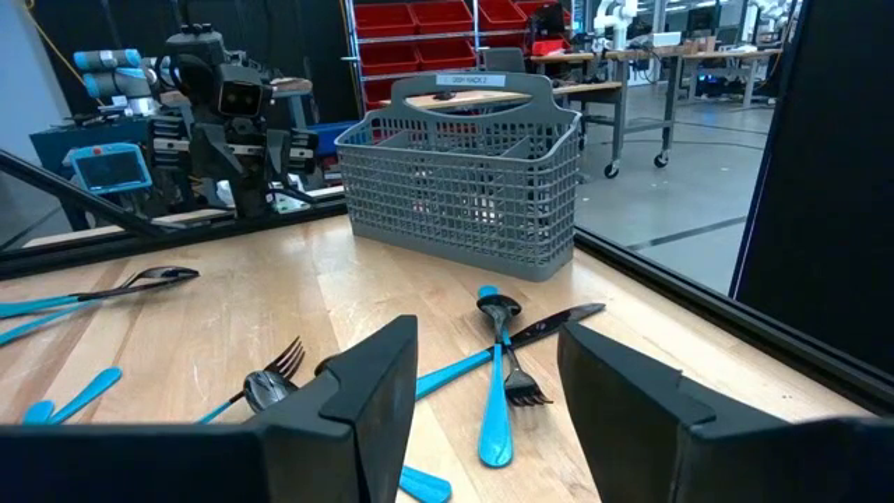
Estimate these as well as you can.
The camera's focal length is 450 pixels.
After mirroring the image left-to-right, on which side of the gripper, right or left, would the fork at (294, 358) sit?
right
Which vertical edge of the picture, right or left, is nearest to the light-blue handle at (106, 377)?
left
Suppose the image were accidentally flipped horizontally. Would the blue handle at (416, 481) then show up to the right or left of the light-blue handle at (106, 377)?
left
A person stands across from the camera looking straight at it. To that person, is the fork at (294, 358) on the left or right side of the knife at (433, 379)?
right
